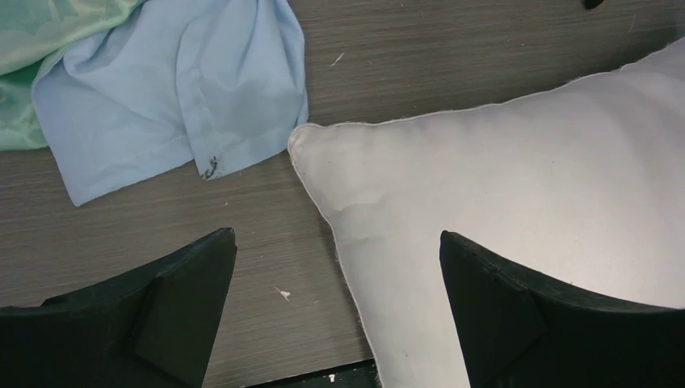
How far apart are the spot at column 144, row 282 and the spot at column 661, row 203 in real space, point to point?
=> 0.349 m
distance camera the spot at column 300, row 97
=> 0.383 m
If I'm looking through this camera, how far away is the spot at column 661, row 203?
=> 0.268 m
